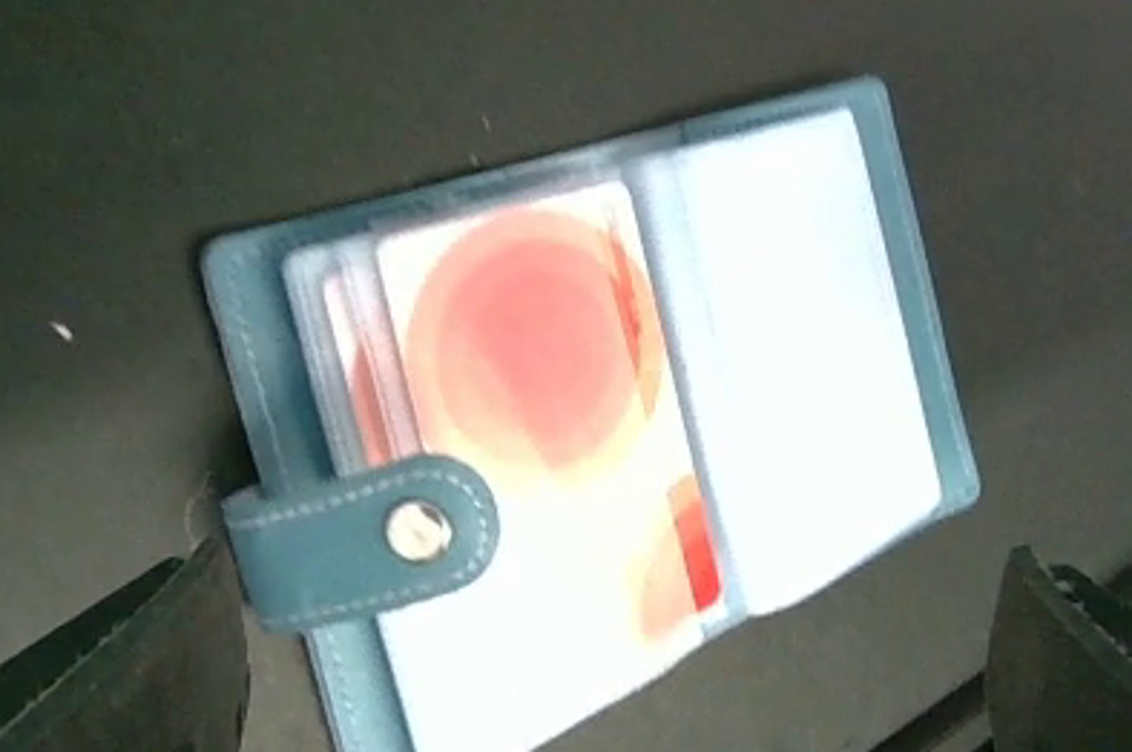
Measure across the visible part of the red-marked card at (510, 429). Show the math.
True size: about 9.3 cm
Edge pixels: (462, 219), (578, 719)
Apparent size = sqrt((578 - 462)^2 + (719 - 219)^2) = 513 px
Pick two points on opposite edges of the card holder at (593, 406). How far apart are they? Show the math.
True size: about 10.1 cm
Edge pixels: (520, 163), (649, 678)
Apparent size = sqrt((649 - 520)^2 + (678 - 163)^2) = 531 px
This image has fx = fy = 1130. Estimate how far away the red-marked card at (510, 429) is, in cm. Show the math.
Distance = focal length * true size / apparent size = 1130 * 9.3 / 513 = 20.5 cm
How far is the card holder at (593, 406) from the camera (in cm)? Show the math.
Distance = focal length * true size / apparent size = 1130 * 10.1 / 531 = 21.5 cm
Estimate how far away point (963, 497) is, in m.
0.267
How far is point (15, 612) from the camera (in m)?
0.167
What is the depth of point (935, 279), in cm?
27.9
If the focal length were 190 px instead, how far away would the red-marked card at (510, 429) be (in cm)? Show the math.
Distance = focal length * true size / apparent size = 190 * 9.3 / 513 = 3.4 cm
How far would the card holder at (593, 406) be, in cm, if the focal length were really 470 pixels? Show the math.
Distance = focal length * true size / apparent size = 470 * 10.1 / 531 = 8.9 cm
